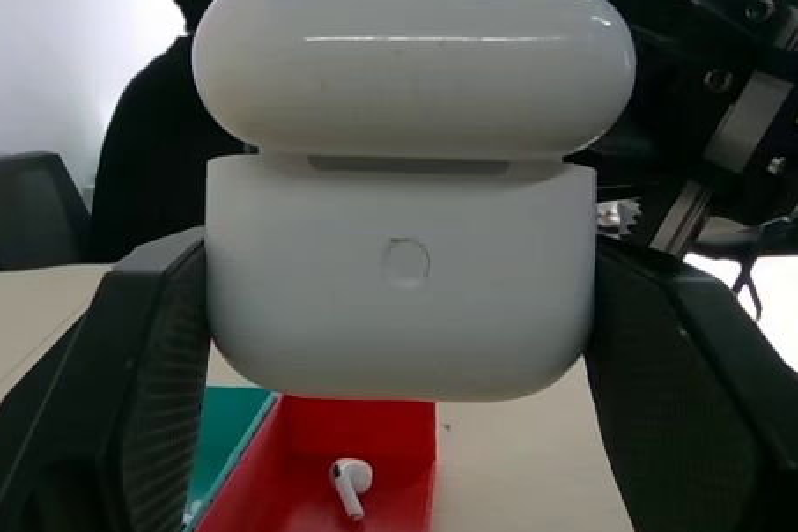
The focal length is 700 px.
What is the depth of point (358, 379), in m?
0.088
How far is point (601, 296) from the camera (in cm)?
8.9
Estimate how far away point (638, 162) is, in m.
0.134
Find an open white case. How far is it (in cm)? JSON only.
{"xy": [400, 279], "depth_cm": 8.5}
